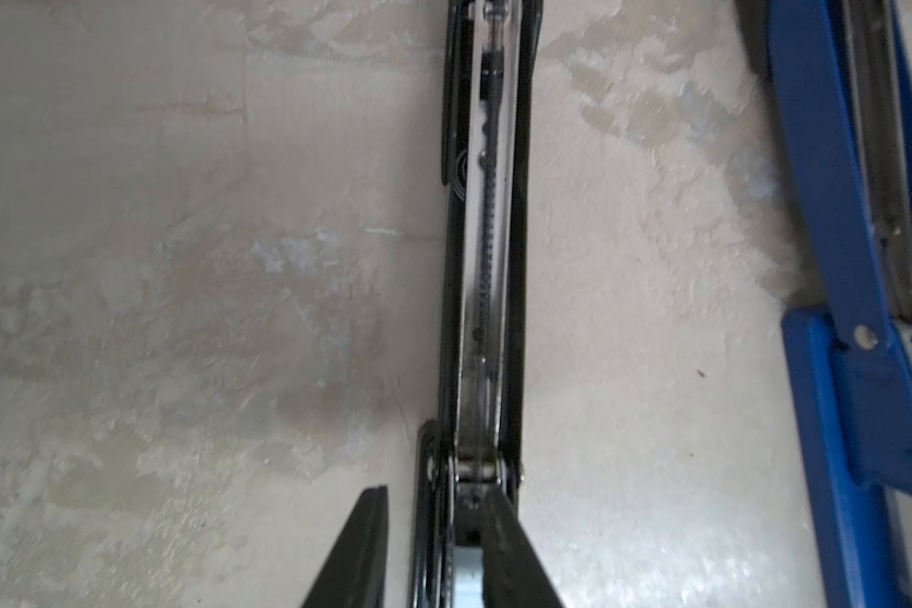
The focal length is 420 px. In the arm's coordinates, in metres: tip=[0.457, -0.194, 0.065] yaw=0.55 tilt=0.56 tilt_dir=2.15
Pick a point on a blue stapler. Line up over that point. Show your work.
Blue stapler: pixel (882, 368)
Where the gripper would land: (428, 475)
Gap right in the image ≈ 0.126 m
Gap up in the image ≈ 0.027 m
Image right, in the arm's axes = (cos(yaw), sin(yaw)) = (cos(0.55), sin(0.55)) = (0.853, 0.523)
Image up, in the arm's axes = (-sin(yaw), cos(yaw)) = (-0.523, 0.853)
Move = gap right × image right + gap up × image up = 0.126 × (0.853, 0.523) + 0.027 × (-0.523, 0.853) = (0.093, 0.089) m
Target = tip + move = (0.457, -0.194) + (0.093, 0.089) = (0.550, -0.105) m
Distance to move = √(0.093² + 0.089²) = 0.129 m
Lined up already (within 0.02 m)? 0.129 ≥ 0.02, so no
